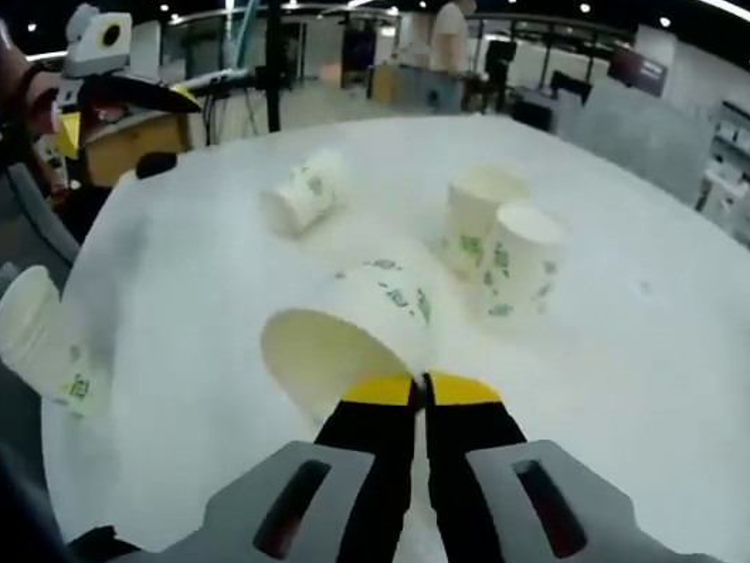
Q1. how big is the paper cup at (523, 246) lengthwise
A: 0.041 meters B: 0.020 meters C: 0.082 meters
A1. C

